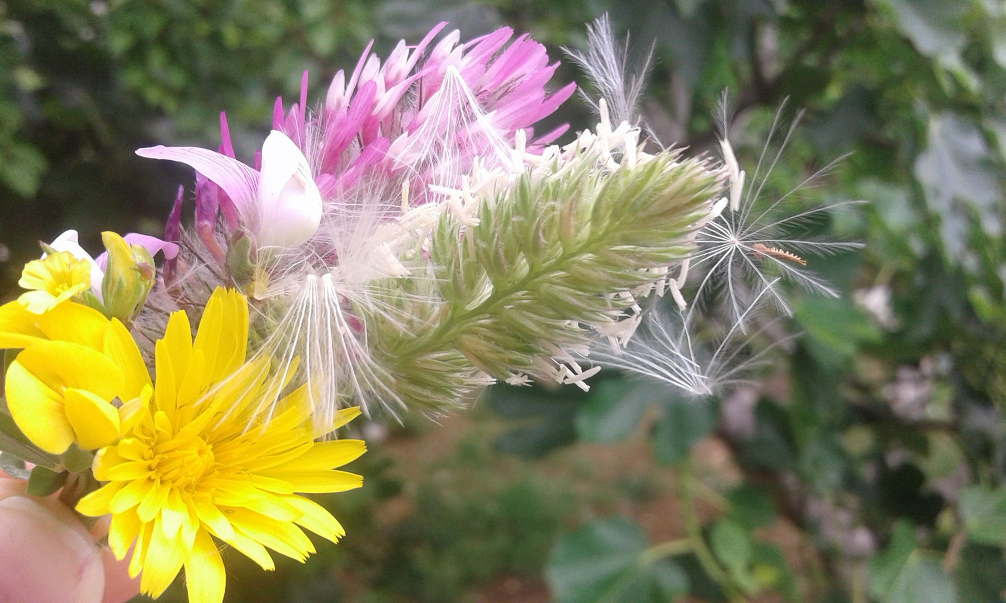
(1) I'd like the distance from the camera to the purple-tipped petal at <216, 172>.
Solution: ~3.2 in
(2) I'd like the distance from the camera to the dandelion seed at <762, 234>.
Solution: ~3.6 in
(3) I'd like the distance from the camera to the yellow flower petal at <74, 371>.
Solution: ~2.8 in
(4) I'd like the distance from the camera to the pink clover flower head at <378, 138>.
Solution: ~3.4 in
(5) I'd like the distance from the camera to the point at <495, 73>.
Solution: ~3.5 in
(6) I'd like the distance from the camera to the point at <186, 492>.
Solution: ~3.1 in
